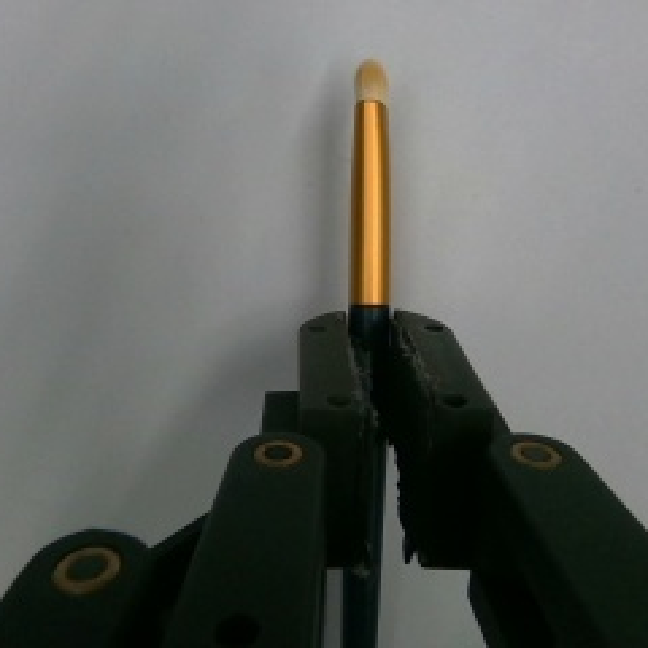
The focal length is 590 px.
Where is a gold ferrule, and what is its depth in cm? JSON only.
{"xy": [371, 141], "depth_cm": 9.7}
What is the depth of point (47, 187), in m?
0.121
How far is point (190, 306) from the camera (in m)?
0.122
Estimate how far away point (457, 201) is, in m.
0.124
